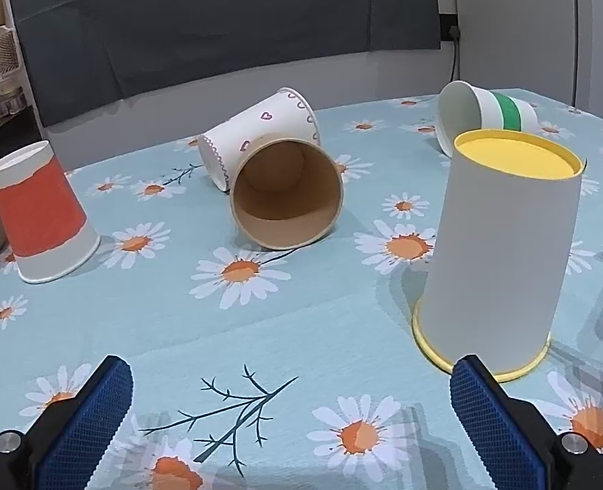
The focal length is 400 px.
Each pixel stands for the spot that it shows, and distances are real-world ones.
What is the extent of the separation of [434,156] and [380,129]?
97mm

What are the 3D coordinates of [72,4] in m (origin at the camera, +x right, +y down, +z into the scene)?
(-0.557, -0.596, 0.722)

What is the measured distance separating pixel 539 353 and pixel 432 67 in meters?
1.153

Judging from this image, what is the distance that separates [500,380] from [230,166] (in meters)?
0.248

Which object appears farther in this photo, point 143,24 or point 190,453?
point 143,24

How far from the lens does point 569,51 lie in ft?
2.249

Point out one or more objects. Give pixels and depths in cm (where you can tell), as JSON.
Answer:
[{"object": "orange cup", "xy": [42, 215], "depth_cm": 23.7}, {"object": "brown cup", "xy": [287, 192], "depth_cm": 30.7}, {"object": "heart-print cup", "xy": [258, 131]}, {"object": "green-banded cup", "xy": [486, 112], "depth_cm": 30.5}, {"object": "white fridge", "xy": [554, 2], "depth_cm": 66.3}]

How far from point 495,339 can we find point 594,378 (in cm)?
6.3

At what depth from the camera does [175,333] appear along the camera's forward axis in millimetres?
200

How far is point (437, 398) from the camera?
0.496ft

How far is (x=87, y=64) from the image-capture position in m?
0.818

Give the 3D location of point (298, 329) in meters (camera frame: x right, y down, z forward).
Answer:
(-0.001, 0.042, 0.195)

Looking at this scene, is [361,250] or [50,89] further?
[50,89]

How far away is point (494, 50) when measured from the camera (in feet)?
3.076

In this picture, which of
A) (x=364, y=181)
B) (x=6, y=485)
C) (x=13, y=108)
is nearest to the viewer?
(x=6, y=485)

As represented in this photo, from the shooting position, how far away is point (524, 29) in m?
0.794

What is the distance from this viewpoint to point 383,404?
15.3cm

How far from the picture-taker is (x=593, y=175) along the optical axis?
12.23 inches
